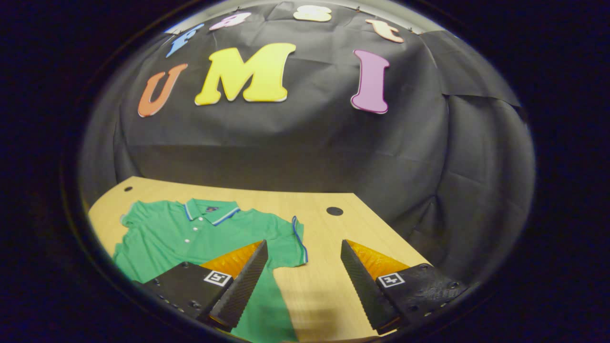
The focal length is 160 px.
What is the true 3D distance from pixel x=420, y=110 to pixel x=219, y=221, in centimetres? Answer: 84.5 cm
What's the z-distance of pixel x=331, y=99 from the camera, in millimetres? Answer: 440 mm
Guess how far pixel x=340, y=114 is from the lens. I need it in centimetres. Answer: 45.9 cm
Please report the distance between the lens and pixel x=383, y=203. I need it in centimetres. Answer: 58.1 cm
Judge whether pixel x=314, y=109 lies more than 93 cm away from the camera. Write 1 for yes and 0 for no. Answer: 0
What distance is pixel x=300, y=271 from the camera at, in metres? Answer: 0.224 m
